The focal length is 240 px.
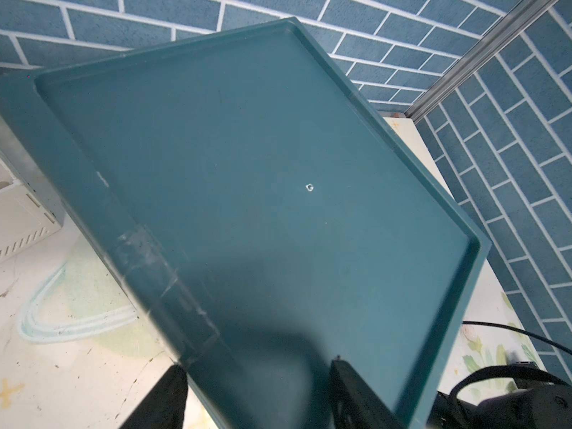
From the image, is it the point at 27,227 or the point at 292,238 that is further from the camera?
the point at 27,227

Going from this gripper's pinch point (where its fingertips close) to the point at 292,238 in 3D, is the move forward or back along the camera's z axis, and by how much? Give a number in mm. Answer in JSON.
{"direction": "forward", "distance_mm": 23}

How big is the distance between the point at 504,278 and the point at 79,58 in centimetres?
91.0

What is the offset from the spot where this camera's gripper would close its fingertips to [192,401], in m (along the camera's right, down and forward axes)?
(-0.090, 0.132, 0.146)

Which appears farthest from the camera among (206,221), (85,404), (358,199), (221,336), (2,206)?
(85,404)

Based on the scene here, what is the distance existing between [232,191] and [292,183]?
0.113 ft

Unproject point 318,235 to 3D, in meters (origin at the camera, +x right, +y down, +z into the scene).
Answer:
(0.015, 0.010, 0.123)

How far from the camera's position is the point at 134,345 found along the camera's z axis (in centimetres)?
23.8

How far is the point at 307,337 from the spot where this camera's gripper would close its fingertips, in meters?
0.022

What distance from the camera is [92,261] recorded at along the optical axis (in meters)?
0.250

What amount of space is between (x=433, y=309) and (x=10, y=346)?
14.05 inches

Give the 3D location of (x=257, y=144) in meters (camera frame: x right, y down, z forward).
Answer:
(-0.016, -0.035, 0.131)

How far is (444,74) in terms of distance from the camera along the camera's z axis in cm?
60.8

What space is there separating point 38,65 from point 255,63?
14.26 inches

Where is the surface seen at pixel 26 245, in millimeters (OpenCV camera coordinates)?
(-276, 29, 223)

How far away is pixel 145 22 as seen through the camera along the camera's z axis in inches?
12.14

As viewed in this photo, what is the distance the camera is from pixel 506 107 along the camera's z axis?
23.12 inches

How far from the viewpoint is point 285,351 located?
87 mm

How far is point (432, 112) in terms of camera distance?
702 mm

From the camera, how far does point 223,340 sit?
7.7cm

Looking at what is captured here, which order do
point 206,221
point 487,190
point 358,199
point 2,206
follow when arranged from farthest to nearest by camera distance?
point 487,190 > point 2,206 > point 358,199 > point 206,221

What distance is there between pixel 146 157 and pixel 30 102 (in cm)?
4.6

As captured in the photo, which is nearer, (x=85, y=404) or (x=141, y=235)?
(x=141, y=235)

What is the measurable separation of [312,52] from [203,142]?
0.126 meters

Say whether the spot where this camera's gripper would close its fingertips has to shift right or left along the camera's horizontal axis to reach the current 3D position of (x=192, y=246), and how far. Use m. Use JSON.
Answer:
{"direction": "left", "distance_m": 0.026}

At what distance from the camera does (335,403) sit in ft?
0.281
